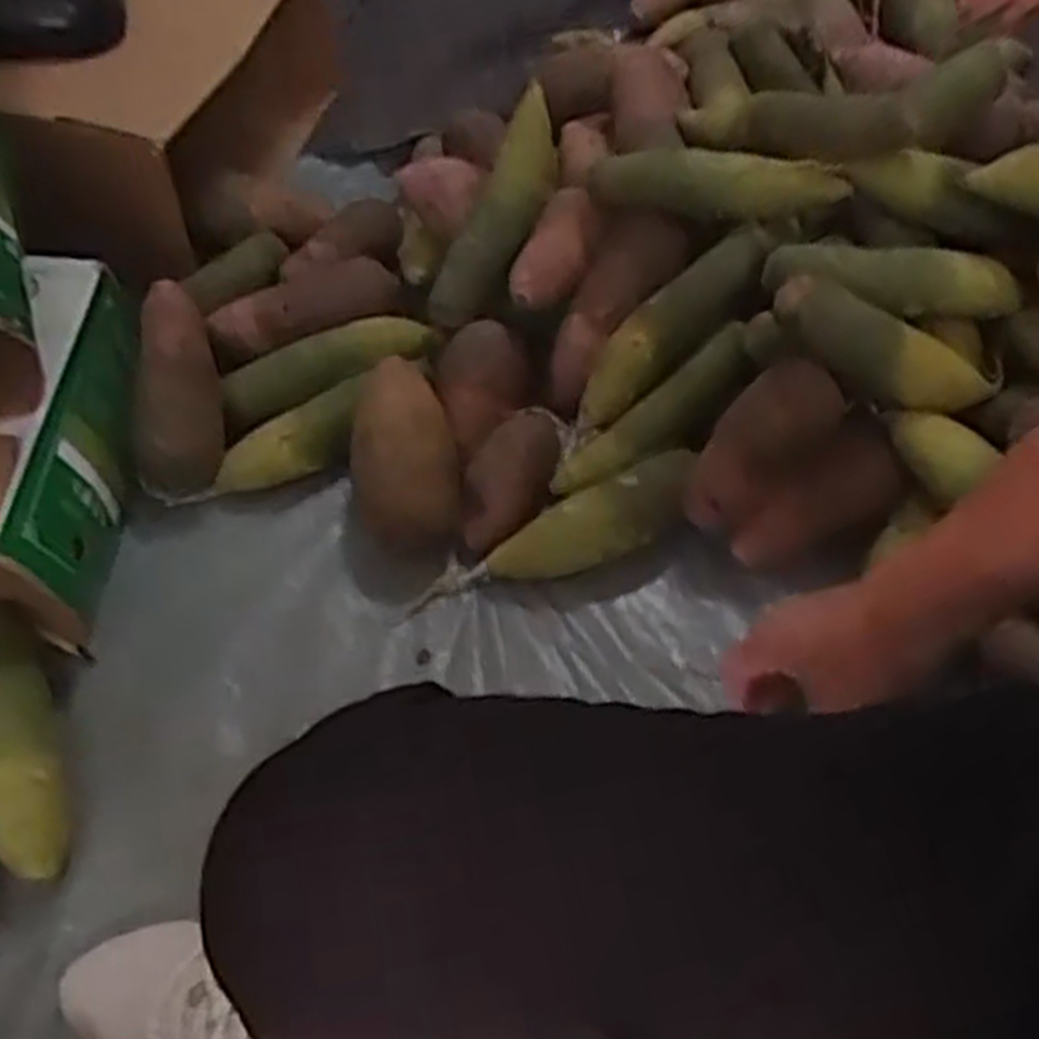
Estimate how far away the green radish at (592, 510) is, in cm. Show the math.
Opposite edges: (484, 562), (695, 461)
Actual span ≈ 18.2 cm
Span in the image = √((695 - 484)² + (562 - 461)²) = 234 px
Focal length ≈ 1140 px
Distance = focal length × actual span / span in the image = 1140 × 18.2 / 234 = 88.7 cm
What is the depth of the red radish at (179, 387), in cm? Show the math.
Opposite edges: (178, 282), (176, 495)
Actual span ≈ 17.2 cm
Span in the image = √((178 - 176)² + (495 - 282)²) = 213 px
Distance = focal length × actual span / span in the image = 1140 × 17.2 / 213 = 92.1 cm
